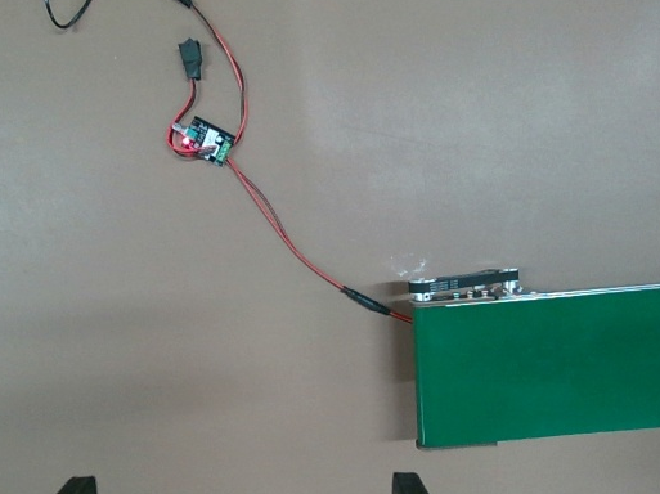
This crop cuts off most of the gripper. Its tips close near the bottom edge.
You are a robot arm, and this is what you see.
How far does the hand need to go straight ahead to be even with the small circuit board at 202,134? Use a full sentence.
Answer: The approach depth from the fingertips to the small circuit board at 202,134 is about 37.9 centimetres.
Would you need to slide right to line up with the small circuit board at 202,134?
Answer: No
